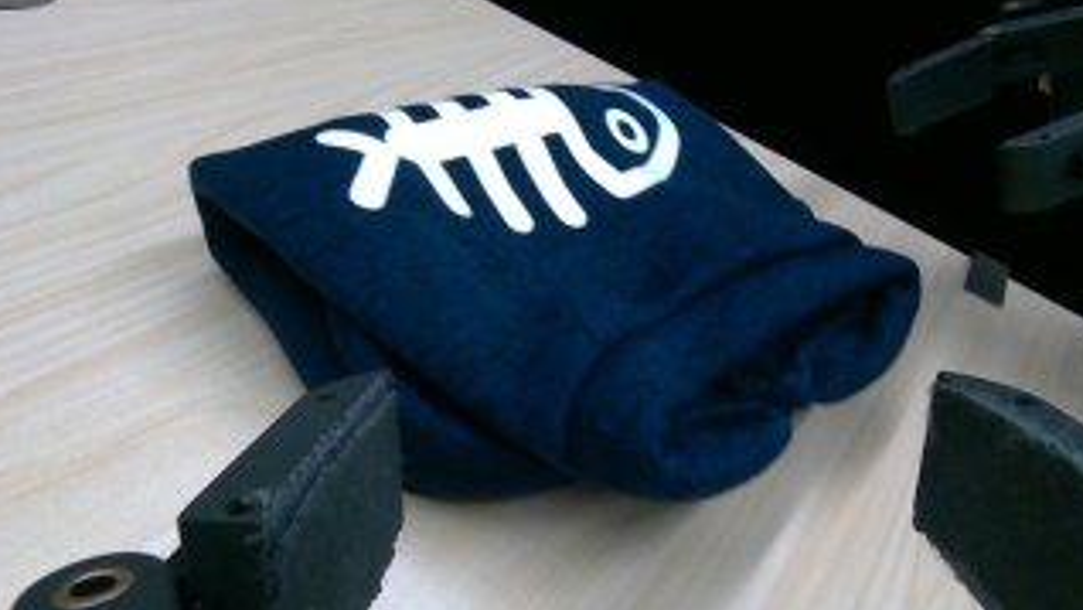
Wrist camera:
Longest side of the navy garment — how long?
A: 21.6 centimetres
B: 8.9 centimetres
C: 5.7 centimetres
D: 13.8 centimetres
A

